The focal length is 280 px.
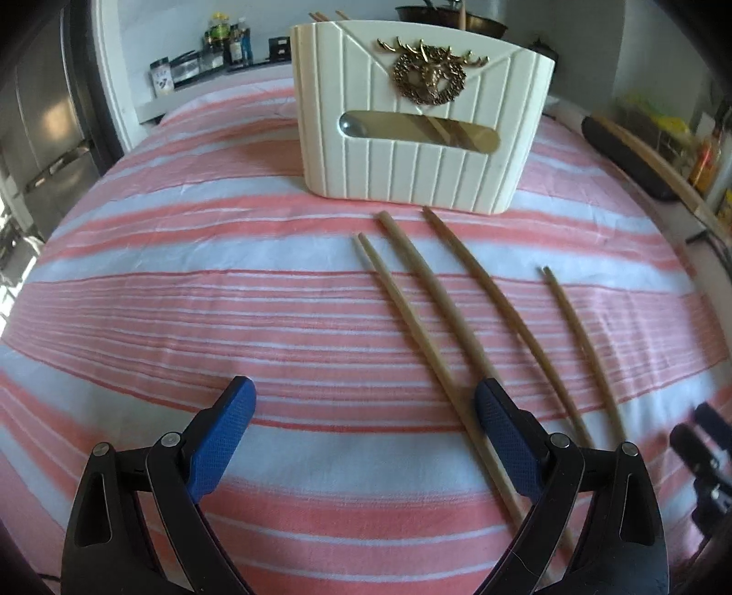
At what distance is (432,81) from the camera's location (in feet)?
0.369

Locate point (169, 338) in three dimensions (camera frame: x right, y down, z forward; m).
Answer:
(-0.105, 0.019, 0.126)

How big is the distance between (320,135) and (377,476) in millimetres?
183

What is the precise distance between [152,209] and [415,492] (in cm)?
28.6

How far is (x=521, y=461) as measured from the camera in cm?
6.6

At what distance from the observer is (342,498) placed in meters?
0.088

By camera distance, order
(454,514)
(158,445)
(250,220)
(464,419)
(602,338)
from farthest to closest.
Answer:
(250,220), (602,338), (464,419), (454,514), (158,445)

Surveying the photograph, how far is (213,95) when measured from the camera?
403 mm

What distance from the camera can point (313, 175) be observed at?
182 mm

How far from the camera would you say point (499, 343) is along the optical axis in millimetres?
126

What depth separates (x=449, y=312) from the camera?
5.24 inches

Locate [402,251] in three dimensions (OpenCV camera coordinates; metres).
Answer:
(0.022, -0.029, 0.159)

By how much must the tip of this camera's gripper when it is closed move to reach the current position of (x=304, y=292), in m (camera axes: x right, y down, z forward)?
(-0.030, -0.040, 0.013)

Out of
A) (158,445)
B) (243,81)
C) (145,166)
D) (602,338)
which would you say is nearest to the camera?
(158,445)

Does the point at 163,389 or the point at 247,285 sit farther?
the point at 247,285

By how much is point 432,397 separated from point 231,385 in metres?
0.082

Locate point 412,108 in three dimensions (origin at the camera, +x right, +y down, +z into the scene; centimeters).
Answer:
(2.8, -10.9, 13.0)

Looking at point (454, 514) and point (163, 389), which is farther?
point (163, 389)

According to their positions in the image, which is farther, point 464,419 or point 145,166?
point 145,166

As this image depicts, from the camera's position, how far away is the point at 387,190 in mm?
179

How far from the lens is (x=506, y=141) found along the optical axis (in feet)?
0.446

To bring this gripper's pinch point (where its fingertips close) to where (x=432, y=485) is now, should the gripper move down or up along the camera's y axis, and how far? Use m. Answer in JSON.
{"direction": "down", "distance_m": 0.035}

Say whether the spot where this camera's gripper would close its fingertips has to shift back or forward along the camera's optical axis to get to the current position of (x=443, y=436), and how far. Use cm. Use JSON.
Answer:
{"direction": "back", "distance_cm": 2.9}

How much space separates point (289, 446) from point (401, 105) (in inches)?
7.00

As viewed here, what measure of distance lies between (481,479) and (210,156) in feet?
1.161

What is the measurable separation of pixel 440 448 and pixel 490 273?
0.331 feet

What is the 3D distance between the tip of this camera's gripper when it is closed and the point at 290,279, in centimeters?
6.4
